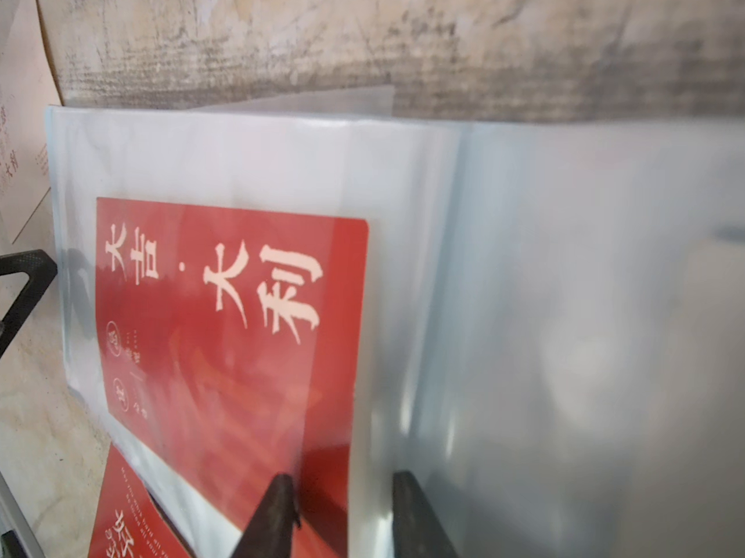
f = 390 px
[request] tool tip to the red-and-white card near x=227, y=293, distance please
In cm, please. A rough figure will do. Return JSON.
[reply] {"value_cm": 6}
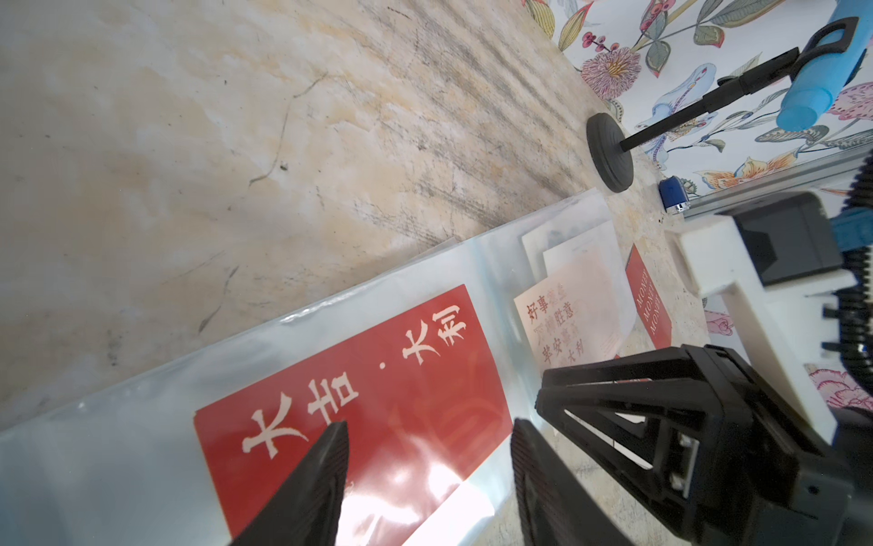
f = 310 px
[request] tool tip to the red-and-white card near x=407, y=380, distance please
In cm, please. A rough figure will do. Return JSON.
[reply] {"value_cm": 6}
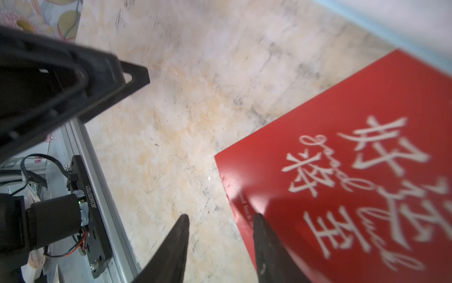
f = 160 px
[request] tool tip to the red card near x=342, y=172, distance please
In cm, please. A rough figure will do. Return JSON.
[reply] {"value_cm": 7}
